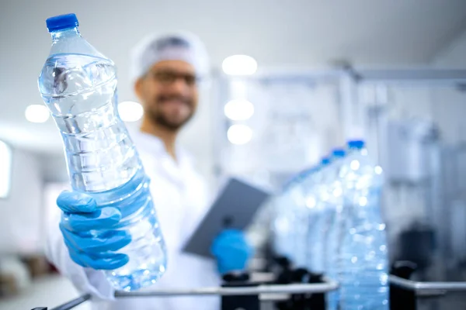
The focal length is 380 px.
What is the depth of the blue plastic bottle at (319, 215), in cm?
124.4
